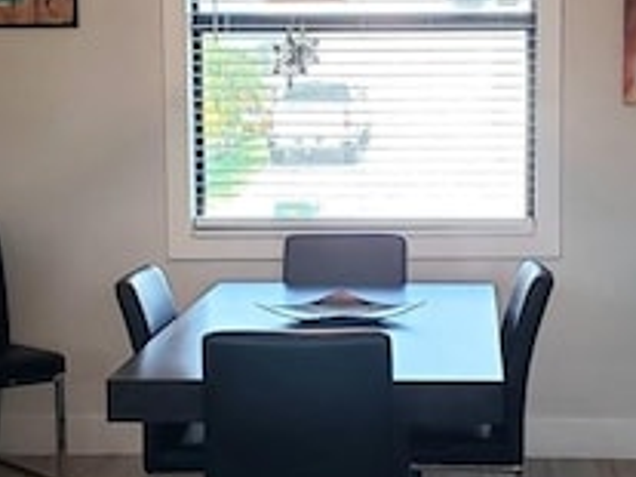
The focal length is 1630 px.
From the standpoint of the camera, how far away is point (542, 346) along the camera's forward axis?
230 inches

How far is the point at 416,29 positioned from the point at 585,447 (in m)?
1.60

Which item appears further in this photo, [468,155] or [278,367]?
[468,155]

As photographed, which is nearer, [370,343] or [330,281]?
[370,343]

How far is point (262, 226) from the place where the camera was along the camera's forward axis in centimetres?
584

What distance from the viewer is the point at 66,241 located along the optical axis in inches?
230

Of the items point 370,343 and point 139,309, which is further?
point 139,309

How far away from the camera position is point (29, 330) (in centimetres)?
588

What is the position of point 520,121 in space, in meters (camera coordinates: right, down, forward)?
(0.72, -0.41, 5.82)

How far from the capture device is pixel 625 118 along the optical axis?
5.71 m

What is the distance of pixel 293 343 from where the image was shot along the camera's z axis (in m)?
3.23

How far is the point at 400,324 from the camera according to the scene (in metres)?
4.24

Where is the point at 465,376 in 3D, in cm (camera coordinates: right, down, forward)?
(31, 29, 350)

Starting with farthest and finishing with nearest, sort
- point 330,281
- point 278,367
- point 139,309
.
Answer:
point 330,281, point 139,309, point 278,367

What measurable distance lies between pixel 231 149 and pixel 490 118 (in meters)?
0.93

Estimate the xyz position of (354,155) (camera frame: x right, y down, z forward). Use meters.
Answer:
(0.13, -0.30, 5.86)

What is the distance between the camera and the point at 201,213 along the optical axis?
5887mm

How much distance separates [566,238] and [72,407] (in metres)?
1.88

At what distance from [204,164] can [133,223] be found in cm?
33

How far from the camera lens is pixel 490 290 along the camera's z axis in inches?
193

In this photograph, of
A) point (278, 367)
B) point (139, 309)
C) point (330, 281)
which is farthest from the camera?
point (330, 281)

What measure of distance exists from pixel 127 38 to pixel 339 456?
2.83m

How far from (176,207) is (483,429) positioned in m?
1.94
